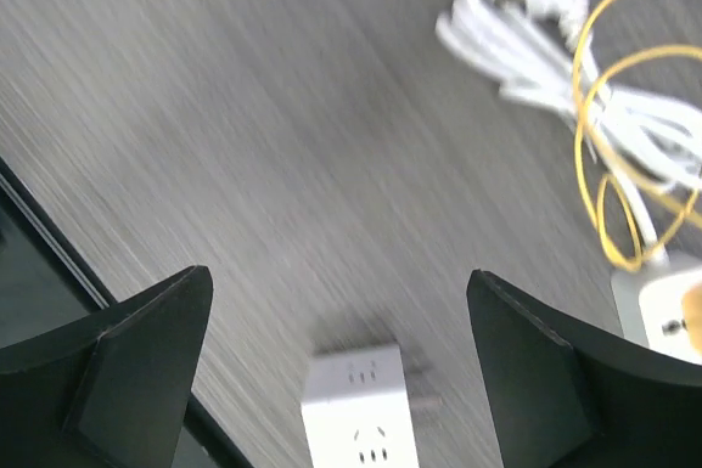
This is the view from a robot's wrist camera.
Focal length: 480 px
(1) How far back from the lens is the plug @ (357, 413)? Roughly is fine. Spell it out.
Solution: ten inches
